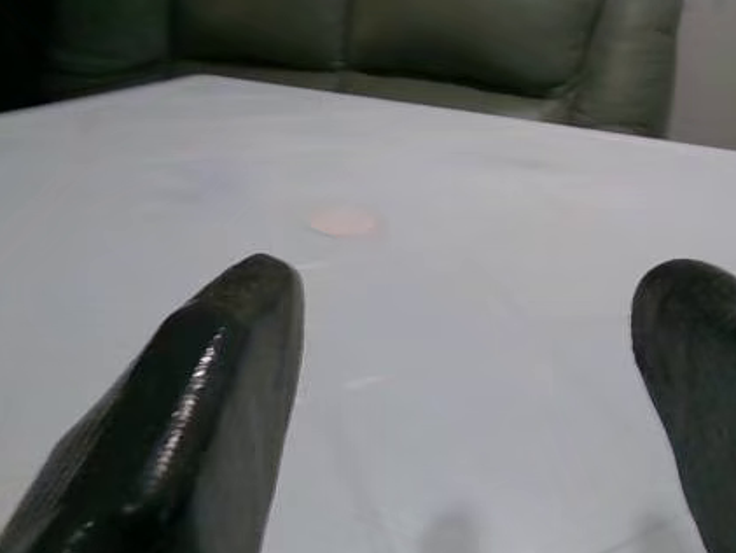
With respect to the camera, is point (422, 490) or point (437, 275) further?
point (437, 275)

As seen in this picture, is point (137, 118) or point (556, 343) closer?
point (556, 343)

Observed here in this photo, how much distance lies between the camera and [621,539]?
0.702ft

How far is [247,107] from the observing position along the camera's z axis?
0.80 meters

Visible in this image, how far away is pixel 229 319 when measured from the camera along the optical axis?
0.08 meters

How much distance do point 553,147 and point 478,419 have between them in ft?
1.74

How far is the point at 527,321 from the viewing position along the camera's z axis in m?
0.34

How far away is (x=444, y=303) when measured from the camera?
35.2 cm

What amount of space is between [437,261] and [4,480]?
24.0 centimetres

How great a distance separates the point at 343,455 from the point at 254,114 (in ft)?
1.97

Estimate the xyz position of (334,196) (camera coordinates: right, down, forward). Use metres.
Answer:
(-0.022, -0.055, 0.488)

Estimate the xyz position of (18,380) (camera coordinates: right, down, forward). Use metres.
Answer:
(-0.128, 0.038, 0.273)

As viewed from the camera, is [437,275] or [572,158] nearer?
[437,275]

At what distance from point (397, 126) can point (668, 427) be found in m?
0.70

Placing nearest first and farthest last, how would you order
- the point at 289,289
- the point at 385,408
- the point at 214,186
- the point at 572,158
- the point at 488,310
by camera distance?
the point at 289,289
the point at 385,408
the point at 488,310
the point at 214,186
the point at 572,158

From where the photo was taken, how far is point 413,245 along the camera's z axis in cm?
41.9

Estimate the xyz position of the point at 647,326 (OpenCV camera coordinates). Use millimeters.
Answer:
(39, 7, 97)

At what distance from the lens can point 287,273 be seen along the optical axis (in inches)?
3.84

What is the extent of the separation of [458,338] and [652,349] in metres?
0.23

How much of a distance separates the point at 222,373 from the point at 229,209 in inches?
15.58

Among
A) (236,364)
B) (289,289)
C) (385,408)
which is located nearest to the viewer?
(236,364)

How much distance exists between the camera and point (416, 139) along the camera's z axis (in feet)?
2.40

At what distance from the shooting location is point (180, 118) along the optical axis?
0.78m
